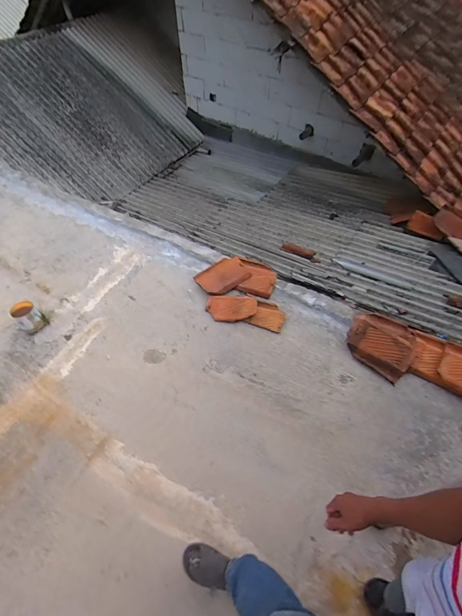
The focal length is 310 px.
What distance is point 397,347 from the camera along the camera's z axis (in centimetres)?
149.1

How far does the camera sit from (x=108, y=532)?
45.33 inches

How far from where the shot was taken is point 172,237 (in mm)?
2074

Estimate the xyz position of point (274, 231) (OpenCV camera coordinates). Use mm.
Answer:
(406, -708, 2874)

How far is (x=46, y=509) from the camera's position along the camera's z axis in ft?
3.966

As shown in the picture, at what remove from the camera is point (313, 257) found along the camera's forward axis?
101.60 inches

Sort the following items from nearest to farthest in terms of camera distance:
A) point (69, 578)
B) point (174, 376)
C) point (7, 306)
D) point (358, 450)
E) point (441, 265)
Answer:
point (69, 578) → point (358, 450) → point (174, 376) → point (7, 306) → point (441, 265)

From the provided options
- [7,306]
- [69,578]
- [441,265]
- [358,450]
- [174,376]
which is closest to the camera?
[69,578]

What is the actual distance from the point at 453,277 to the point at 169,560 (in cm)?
231.2

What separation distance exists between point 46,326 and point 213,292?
0.926 metres

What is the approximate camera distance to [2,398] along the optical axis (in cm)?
146.1

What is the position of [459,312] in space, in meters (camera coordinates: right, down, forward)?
(1.461, 0.030, 1.980)

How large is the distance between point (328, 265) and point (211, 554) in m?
2.058

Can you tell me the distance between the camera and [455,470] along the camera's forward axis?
1253mm

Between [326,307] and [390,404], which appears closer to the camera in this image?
[390,404]

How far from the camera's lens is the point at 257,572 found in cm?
92.6

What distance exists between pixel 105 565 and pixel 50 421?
62.4 cm

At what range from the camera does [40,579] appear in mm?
1082

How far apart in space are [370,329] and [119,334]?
4.300ft

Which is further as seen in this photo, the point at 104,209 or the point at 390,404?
the point at 104,209

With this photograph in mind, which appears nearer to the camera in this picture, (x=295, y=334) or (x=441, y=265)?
(x=295, y=334)

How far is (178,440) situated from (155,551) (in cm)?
38.0

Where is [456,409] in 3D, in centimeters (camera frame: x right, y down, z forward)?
(101.2, 45.5, 138.4)
